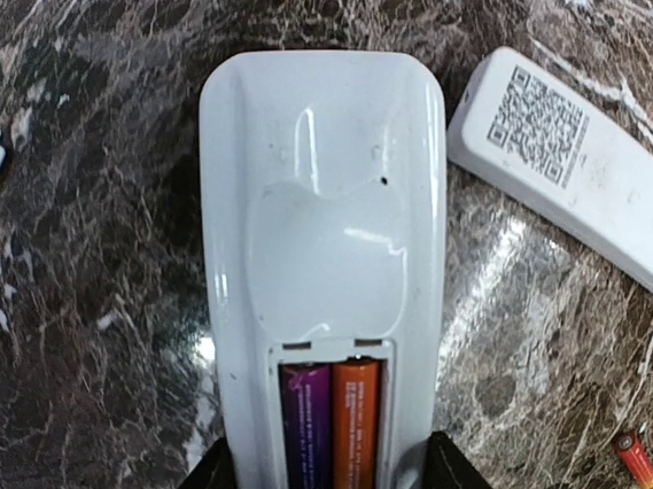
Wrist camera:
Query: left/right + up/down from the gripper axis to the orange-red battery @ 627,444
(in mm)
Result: right by 124 mm and down by 35 mm
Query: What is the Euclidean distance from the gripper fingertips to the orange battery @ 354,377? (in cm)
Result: 3.4 cm
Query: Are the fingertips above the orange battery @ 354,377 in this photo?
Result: no
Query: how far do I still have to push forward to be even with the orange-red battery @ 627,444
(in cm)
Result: 1.0 cm
